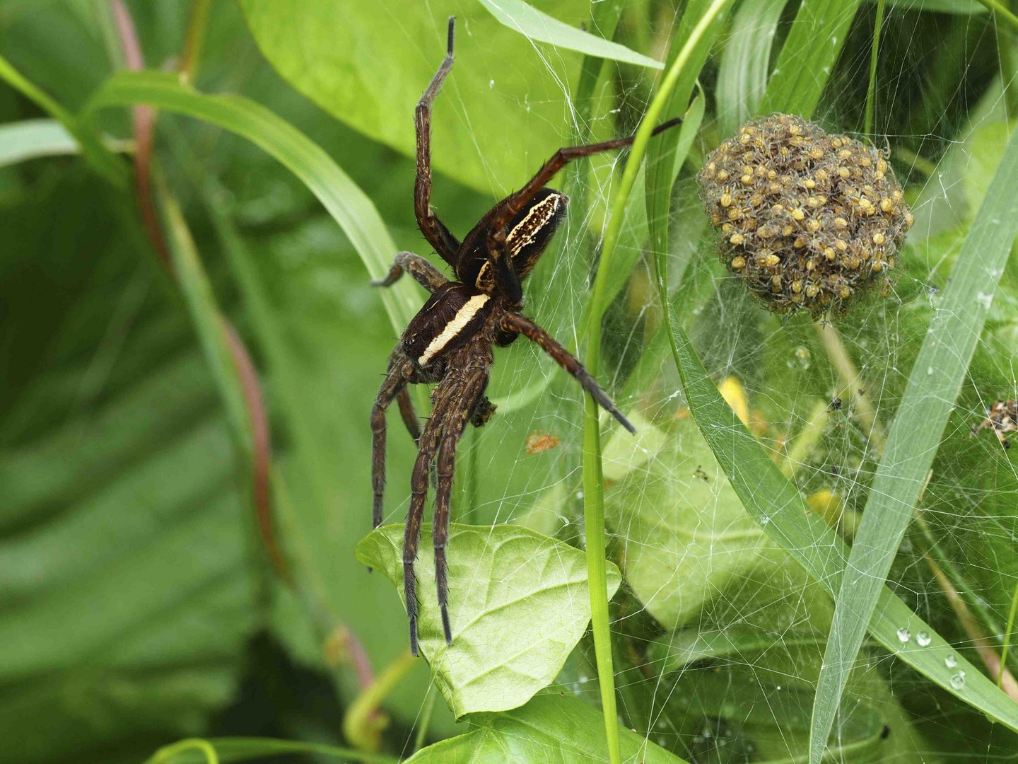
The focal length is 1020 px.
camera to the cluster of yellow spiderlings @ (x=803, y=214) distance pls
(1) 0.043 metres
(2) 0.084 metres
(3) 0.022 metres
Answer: (2) 0.084 metres
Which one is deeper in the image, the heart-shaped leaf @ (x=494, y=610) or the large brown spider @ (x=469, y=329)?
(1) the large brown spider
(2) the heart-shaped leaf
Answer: (1) the large brown spider
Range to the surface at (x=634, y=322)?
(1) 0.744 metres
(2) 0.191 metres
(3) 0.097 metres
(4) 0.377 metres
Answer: (3) 0.097 metres
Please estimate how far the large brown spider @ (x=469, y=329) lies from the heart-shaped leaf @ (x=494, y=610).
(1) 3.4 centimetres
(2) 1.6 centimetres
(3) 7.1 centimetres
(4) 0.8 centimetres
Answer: (1) 3.4 centimetres
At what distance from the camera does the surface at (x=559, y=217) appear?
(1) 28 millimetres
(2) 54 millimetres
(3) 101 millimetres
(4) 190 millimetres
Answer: (3) 101 millimetres
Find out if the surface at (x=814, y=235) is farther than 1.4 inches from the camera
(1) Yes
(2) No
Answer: (1) Yes
